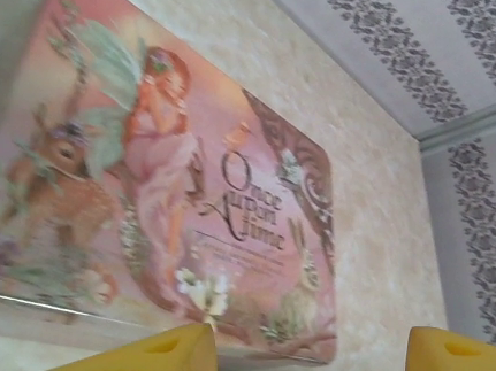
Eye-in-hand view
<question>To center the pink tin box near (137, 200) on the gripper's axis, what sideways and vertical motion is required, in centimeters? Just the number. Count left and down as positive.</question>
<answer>[8.6, 3.4]</answer>
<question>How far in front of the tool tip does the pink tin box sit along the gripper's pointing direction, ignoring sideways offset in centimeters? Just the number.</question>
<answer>12.8</answer>
